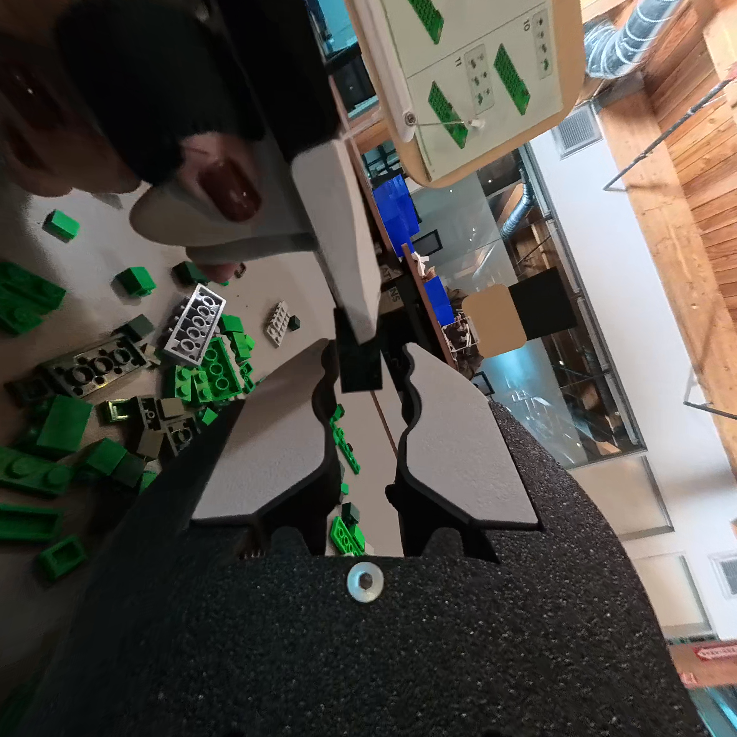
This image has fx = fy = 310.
Is the point at [503, 480] more remote from the camera than the point at [427, 40]?
Answer: No.
From where the camera sits, does the point at [46, 7] lie nearer than the point at [567, 205]?
Answer: Yes.
Between the point at [271, 213] and the point at [527, 219], how much farther out is the latter?
Answer: 3599 mm.
Tell me how far into the scene the point at [7, 322] sits, measured from the camera.
Answer: 89 mm.
Quick check: how far is the point at [271, 213] from the point at [46, 7]?
Answer: 54 mm.
